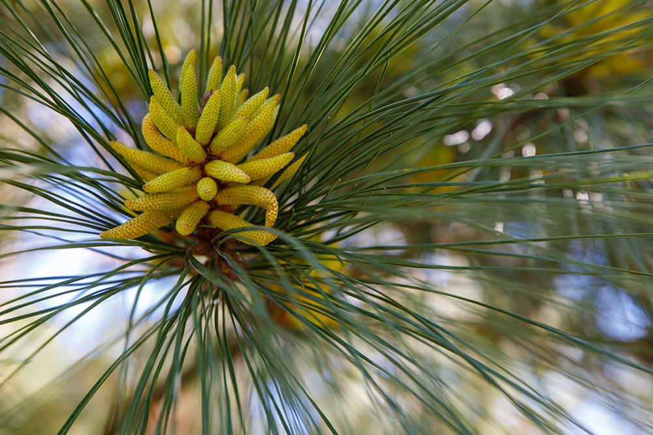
(1) Quick one: depth of the surface at (595, 226)?
Solution: Estimated at 401 mm.
(2) Depth of the yellow pollen cone at (189, 90) from the viewer?
Solution: Roughly 305 mm from the viewpoint.
(3) Give me the depth of the surface at (152, 130).
Solution: Depth: 301 mm.
(4) What's the depth to the surface at (230, 12)?
Solution: Close to 331 mm.
(5) Find out if the surface at (159, 200) is farther than 500 mm from the camera
Solution: No.
(6) how far is the yellow pollen cone at (189, 90) from the surface at (152, 130) in real life
Solution: Roughly 20 mm.
